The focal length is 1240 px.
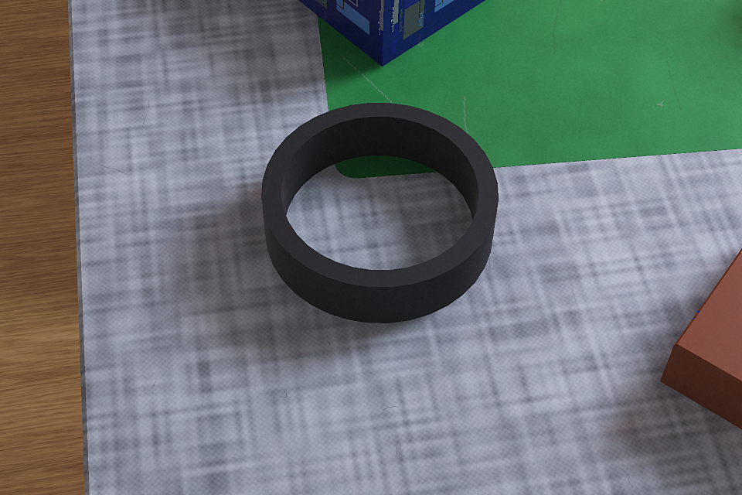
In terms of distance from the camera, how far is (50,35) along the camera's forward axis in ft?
6.149

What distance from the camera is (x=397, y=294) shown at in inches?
17.86

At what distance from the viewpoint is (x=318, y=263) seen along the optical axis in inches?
17.92

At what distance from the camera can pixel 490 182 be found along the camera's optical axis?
479 millimetres

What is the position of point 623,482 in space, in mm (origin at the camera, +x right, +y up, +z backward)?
(88, -82, -430)

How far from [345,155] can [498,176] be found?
6.4 cm

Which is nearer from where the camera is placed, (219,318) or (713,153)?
(219,318)

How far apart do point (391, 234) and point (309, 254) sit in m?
0.048

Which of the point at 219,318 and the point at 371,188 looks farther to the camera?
the point at 371,188

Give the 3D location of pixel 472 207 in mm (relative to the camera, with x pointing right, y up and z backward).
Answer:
(41, 16, -495)

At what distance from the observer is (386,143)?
51.2 cm

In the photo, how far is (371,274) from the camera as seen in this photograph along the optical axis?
0.452 metres

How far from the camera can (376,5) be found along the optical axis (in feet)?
1.717

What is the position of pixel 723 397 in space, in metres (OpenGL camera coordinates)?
(0.124, -0.053, -0.436)

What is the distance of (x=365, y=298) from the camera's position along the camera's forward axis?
0.455 metres

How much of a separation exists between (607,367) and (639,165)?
0.101 meters

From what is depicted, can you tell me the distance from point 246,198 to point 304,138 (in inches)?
1.41

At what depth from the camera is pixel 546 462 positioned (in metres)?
0.435

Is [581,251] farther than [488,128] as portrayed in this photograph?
No

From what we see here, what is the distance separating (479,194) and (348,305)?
0.067m

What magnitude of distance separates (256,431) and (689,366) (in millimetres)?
155
